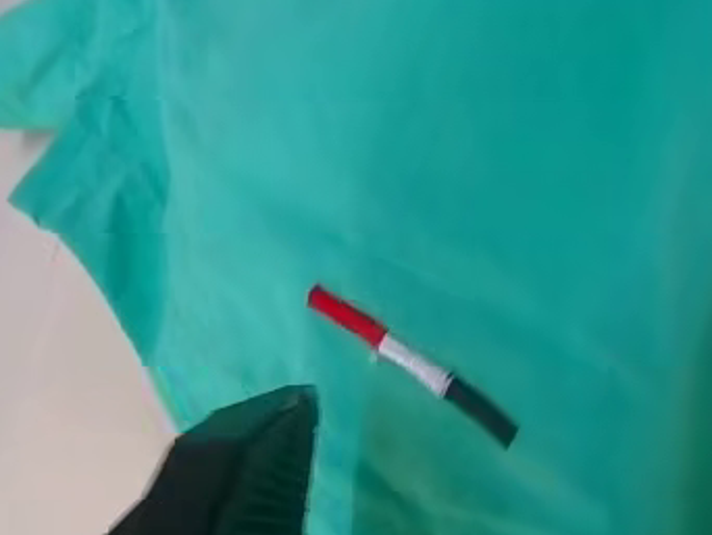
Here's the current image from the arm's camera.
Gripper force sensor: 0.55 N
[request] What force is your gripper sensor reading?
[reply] 0.55 N
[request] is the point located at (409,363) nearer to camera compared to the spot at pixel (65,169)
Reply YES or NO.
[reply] YES
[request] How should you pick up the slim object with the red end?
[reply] Grip it gently across its narrow width near the middle, without pinching the material underneath.
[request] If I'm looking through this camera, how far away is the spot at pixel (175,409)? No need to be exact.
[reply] 16 centimetres
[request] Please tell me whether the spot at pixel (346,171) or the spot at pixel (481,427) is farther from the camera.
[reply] The spot at pixel (346,171)
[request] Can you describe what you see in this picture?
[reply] A thin stick-like object with red, white and black sections lies on a wrinkled teal cloth, with a dark gripper finger at the lower left and a pale surface showing along the left side.
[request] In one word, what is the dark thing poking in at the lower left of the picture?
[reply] Gripper
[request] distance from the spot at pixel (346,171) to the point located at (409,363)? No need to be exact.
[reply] 3 centimetres
